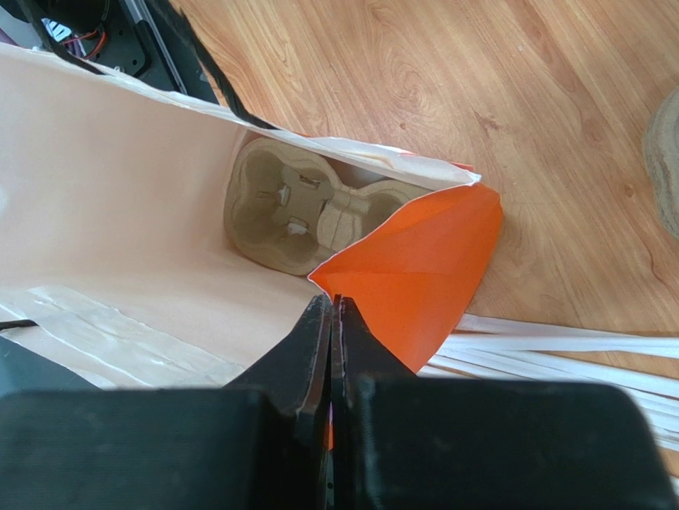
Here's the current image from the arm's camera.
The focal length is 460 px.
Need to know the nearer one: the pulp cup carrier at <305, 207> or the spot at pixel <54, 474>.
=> The spot at pixel <54, 474>
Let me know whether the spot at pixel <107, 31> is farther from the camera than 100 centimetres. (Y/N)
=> N
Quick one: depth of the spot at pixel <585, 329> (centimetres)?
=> 34.2 centimetres
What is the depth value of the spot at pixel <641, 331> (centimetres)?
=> 32.9 centimetres
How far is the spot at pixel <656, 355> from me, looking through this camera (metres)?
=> 0.325 metres
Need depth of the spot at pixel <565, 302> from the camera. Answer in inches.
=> 13.7 inches
